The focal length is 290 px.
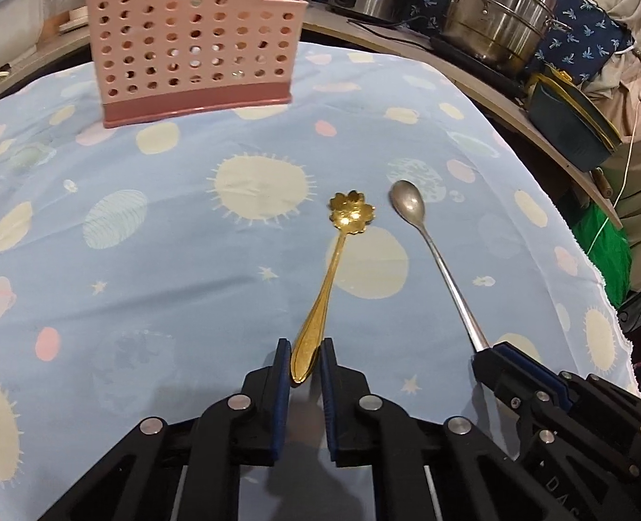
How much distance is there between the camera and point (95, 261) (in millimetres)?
127

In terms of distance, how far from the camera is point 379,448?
6.1cm

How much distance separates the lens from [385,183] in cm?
20.5

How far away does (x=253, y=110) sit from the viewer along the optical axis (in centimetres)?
22.8

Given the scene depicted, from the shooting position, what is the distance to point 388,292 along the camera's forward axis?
6.11 inches

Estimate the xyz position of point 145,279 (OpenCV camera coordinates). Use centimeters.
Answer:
(-9.0, 0.9, 13.0)

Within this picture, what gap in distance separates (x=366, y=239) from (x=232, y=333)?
3.74 inches

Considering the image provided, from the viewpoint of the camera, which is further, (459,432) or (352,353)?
(352,353)

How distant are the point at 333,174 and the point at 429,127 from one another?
0.145m

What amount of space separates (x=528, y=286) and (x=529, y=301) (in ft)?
0.044

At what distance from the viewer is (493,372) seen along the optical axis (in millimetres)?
121

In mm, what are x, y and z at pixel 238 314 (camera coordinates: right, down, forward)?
(-38, 25, 131)

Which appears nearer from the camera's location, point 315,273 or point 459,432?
point 459,432

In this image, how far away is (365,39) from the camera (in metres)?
0.453

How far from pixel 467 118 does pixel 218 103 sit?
0.289 meters

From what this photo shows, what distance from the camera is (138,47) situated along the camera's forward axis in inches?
5.80

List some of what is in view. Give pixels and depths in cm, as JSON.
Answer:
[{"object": "gold spoon", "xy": [333, 267], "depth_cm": 15.8}]

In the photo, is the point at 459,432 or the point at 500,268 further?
the point at 500,268
